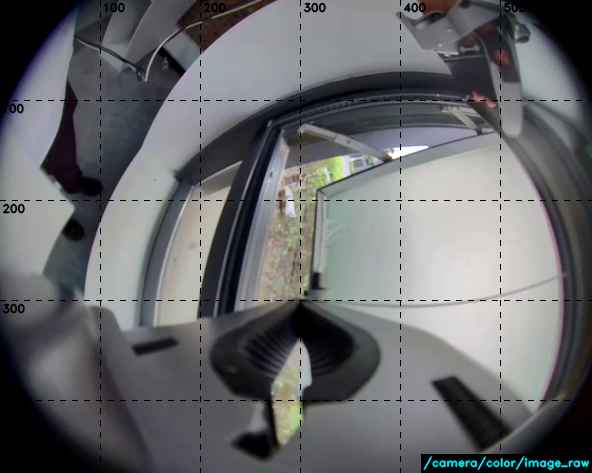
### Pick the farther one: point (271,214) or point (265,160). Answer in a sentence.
Given point (271,214) and point (265,160), the farther one from the lens is point (271,214).

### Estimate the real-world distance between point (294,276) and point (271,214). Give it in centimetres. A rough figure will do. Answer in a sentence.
distance from point (294,276) to point (271,214) is roughly 135 centimetres

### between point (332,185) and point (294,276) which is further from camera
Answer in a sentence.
Depth comparison of point (332,185) and point (294,276): the farther is point (294,276).

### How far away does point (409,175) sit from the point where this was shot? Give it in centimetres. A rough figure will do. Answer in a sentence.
From the lens, point (409,175) is about 36 centimetres away.

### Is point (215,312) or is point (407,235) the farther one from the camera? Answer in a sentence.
Of point (215,312) and point (407,235), the more distant from the viewpoint is point (407,235).

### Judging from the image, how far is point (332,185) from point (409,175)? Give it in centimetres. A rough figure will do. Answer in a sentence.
As the crow flies, point (332,185) to point (409,175) is 27 centimetres.

